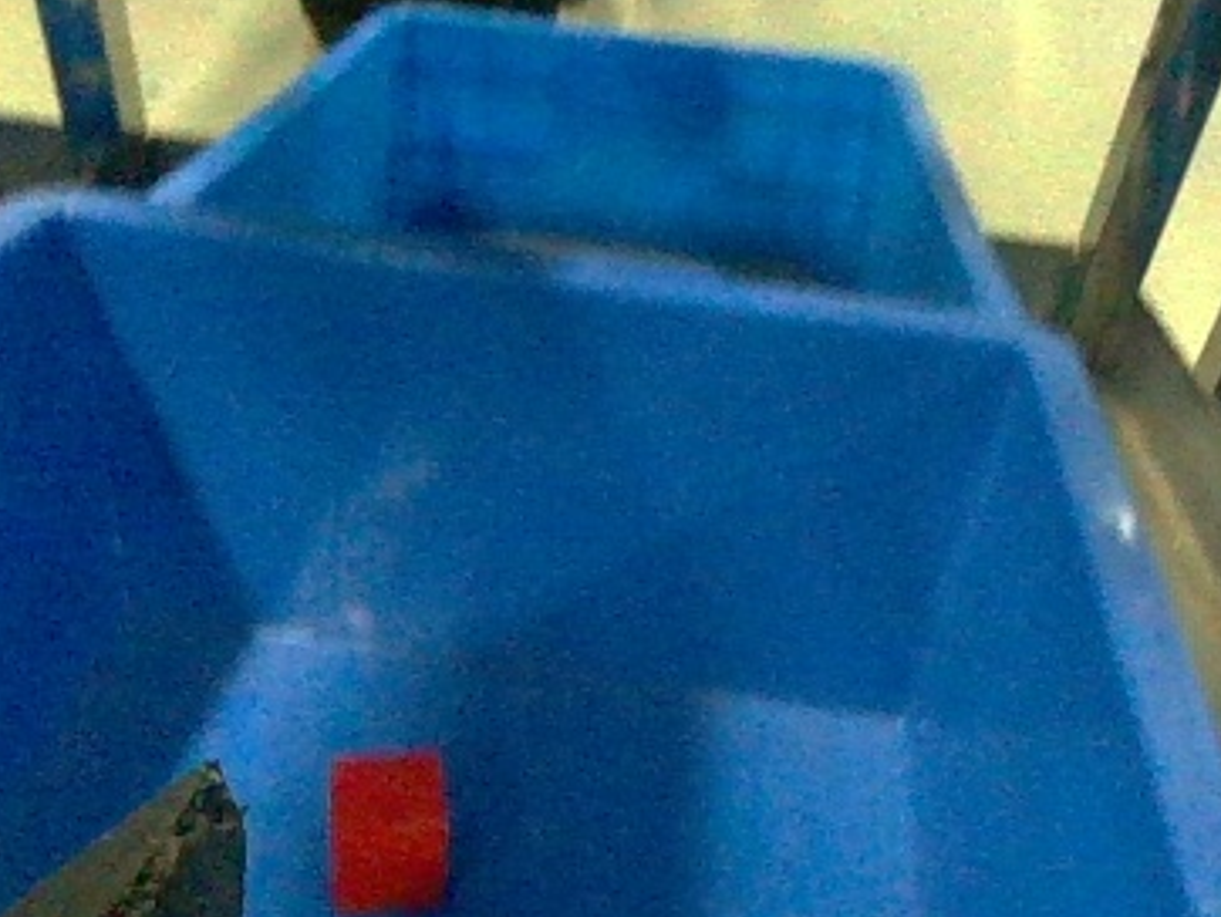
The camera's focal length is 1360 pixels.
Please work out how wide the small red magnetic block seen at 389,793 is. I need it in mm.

36 mm

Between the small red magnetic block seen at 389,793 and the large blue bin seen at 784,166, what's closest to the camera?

The small red magnetic block

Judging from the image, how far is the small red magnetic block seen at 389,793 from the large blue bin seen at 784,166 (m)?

0.566 m

